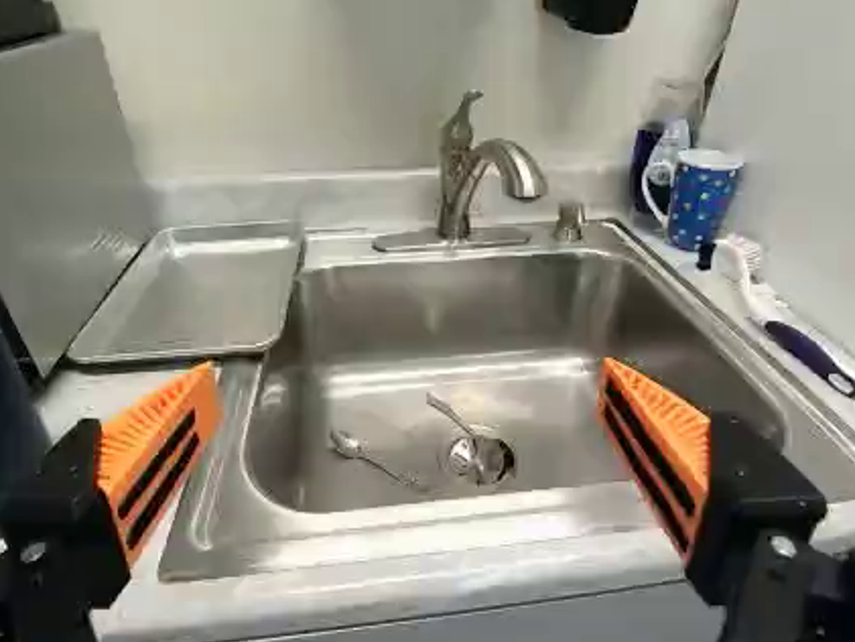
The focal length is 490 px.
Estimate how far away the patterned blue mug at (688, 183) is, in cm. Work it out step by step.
Physical span ≈ 14.5 cm
Edge pixels: (670, 240), (700, 149)
Apparent span = √((700 - 670)² + (240 - 149)²) = 96 px
Depth = focal length × physical span / apparent span = 490 × 14.5 / 96 = 74.0 cm
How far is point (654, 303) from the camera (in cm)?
70.3
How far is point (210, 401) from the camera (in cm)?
18.0
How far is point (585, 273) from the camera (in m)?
0.790
